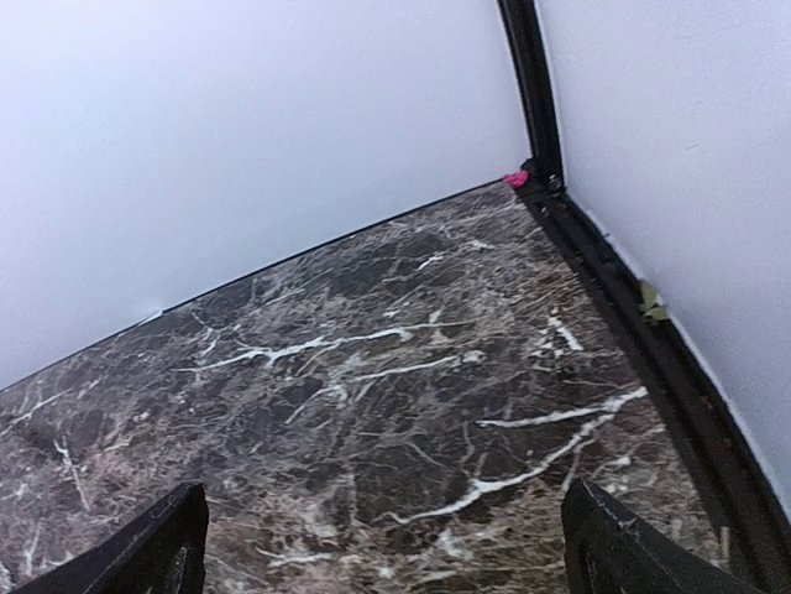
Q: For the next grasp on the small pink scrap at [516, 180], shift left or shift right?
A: right
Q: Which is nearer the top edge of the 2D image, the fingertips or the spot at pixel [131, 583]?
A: the fingertips
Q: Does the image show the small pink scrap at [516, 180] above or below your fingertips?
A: above
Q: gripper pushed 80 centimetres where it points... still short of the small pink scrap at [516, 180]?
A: no
